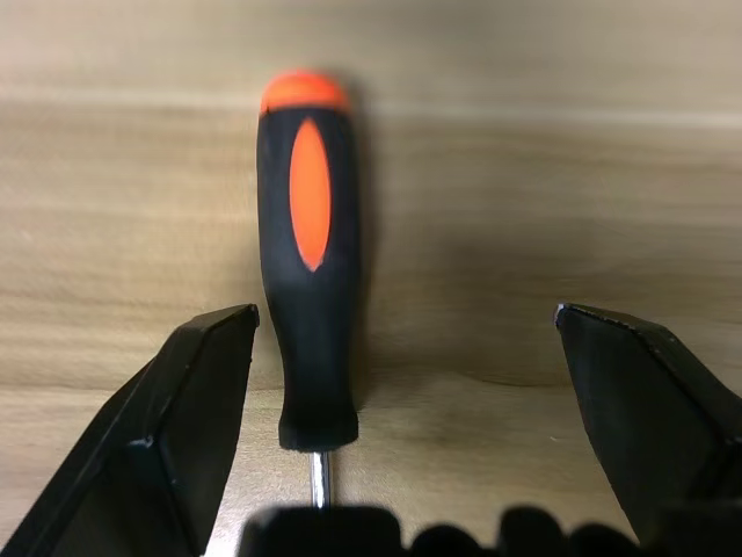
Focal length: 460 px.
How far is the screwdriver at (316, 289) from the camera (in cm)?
10.8
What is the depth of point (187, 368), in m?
0.069
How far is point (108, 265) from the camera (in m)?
0.121
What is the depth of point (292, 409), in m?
0.105
